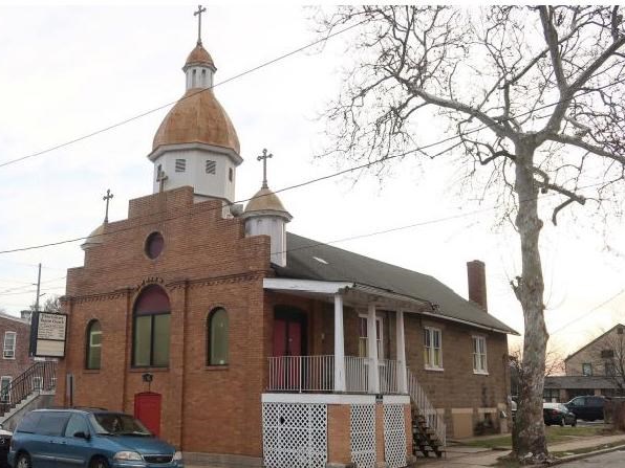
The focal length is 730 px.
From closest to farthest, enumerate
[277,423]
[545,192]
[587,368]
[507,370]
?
[277,423]
[545,192]
[507,370]
[587,368]

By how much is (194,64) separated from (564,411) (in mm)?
29109

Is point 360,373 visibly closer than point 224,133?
Yes

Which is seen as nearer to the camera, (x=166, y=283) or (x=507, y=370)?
(x=166, y=283)

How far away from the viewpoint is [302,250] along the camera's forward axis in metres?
24.3

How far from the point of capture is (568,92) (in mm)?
19763

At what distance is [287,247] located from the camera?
2366cm

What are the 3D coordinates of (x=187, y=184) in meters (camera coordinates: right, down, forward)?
(-4.01, -1.58, 23.10)

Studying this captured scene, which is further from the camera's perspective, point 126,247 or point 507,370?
point 507,370

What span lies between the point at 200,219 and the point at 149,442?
748cm

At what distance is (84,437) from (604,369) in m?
63.8

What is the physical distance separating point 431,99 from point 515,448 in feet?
32.6

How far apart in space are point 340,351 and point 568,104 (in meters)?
9.42

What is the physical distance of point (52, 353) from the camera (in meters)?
23.4

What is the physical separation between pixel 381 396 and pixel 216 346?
470 cm

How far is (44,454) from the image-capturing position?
1542cm

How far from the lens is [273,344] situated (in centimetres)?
1938

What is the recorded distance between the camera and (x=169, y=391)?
810 inches

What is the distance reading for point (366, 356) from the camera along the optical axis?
893 inches

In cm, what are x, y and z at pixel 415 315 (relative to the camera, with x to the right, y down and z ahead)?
(375, 297, 2667)

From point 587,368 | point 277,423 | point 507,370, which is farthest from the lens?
point 587,368

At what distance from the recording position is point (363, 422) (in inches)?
720

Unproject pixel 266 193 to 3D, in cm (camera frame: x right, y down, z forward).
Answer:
(-128, -115, 2041)
